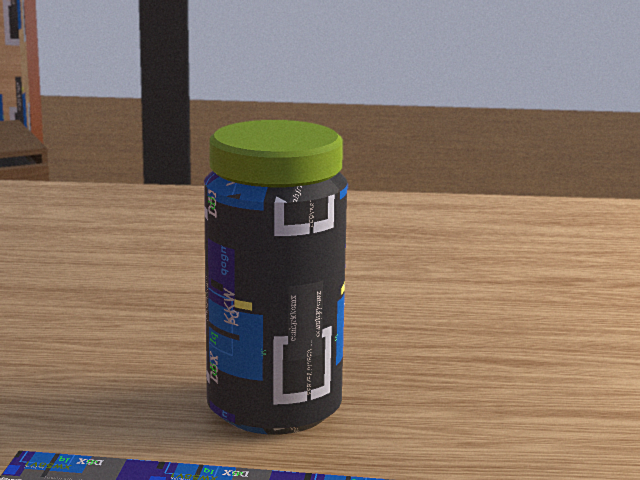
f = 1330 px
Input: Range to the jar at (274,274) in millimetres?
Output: Approximately 541 millimeters.
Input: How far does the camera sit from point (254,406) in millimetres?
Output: Approximately 562 millimeters.
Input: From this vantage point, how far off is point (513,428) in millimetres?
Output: Approximately 581 millimeters.
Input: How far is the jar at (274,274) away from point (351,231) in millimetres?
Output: Approximately 292 millimeters.
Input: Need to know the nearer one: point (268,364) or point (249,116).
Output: Point (268,364).
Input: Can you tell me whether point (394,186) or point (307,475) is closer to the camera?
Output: Point (307,475).
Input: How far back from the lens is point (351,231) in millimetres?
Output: Approximately 831 millimeters.
